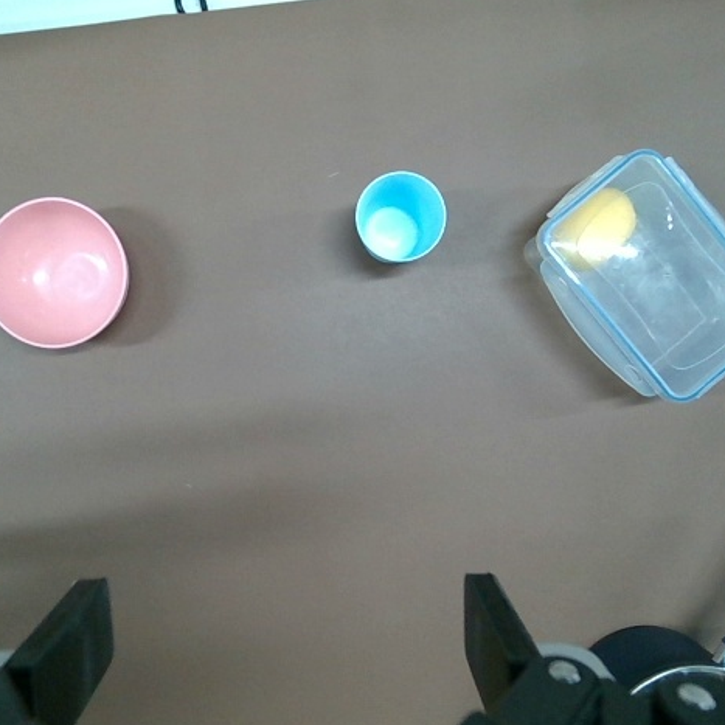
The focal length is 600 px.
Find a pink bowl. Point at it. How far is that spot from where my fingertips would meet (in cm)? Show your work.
Where the fingertips would meet: at (289, 582), depth ≈ 16.4 cm
Pink bowl: at (52, 264), depth ≈ 57.2 cm
Ahead = object depth − fingertip depth = 57.2 − 16.4 = 40.8 cm
Right of the fingertips ≈ -25.5 cm
Down from the fingertips ≈ -15.5 cm
Distance = √(ahead² + right² + down²) = √(40.8² + (-25.5)² + (-15.5)²) = 50.5 cm
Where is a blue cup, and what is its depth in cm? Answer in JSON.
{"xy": [399, 215], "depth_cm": 58.2}
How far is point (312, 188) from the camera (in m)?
0.588
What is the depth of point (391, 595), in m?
0.598
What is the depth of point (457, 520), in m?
0.596
